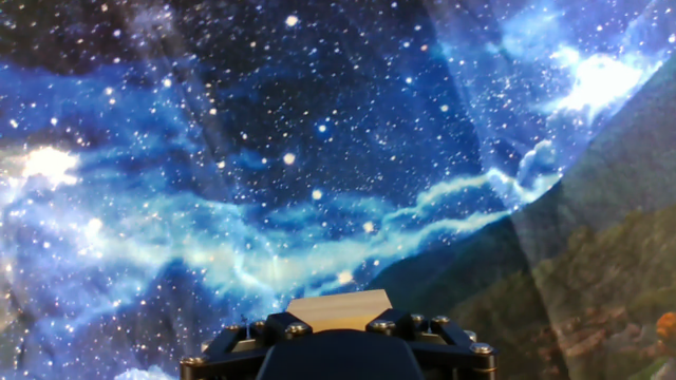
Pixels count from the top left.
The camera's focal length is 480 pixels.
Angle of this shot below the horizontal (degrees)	86
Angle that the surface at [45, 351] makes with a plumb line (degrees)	90
